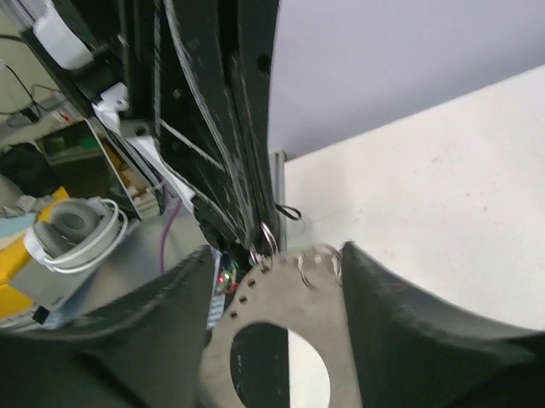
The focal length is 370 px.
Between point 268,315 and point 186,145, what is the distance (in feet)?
0.310

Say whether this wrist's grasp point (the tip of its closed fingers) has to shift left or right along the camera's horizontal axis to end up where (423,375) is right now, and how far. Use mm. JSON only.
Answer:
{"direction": "right", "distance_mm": 24}

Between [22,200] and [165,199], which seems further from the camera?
[22,200]

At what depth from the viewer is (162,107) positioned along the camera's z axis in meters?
0.185

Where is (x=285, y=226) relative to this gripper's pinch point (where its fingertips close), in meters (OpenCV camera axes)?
(0.020, 0.018, 0.451)

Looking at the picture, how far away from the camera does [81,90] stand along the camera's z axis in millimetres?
465

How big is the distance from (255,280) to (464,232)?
1.210 ft

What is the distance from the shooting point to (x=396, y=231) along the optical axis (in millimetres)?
490

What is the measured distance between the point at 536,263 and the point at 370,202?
0.232 m

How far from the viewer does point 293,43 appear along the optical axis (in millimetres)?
671

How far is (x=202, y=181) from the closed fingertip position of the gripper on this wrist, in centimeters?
6.3

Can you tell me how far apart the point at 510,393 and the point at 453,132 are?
630 millimetres

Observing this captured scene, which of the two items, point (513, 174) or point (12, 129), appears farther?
point (12, 129)

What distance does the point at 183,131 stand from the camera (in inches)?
7.28

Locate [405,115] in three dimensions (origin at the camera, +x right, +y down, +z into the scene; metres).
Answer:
(0.277, -0.185, 0.757)

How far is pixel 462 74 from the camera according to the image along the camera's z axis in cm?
70.1

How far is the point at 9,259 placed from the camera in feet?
7.189

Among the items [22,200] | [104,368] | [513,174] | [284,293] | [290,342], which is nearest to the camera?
[104,368]

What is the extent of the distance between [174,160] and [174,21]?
0.229ft

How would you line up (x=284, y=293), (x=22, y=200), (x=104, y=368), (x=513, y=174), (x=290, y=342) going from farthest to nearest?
(x=22, y=200)
(x=513, y=174)
(x=290, y=342)
(x=284, y=293)
(x=104, y=368)

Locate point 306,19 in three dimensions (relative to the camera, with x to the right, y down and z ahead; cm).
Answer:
(5.9, -32.5, 64.4)

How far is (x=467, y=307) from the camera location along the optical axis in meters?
0.371

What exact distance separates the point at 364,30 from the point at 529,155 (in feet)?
1.146

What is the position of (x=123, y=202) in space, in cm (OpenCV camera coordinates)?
(-32.7, -0.3, 81.2)

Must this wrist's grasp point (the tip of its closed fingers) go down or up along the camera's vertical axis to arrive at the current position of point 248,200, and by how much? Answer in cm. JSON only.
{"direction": "up", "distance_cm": 2.1}

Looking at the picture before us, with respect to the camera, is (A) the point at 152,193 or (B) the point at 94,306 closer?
(B) the point at 94,306

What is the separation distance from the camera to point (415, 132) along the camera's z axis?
638 millimetres
